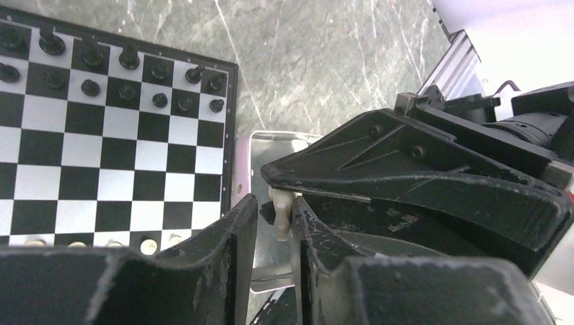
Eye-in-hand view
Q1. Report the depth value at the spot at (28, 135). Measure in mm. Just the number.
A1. 266

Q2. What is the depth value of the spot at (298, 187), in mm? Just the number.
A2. 141

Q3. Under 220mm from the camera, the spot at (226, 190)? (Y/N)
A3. N.

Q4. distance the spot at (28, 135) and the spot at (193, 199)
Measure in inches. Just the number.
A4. 6.4

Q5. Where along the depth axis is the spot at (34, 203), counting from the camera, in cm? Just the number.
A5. 26.6

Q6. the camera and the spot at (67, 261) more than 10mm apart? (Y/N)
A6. Y.

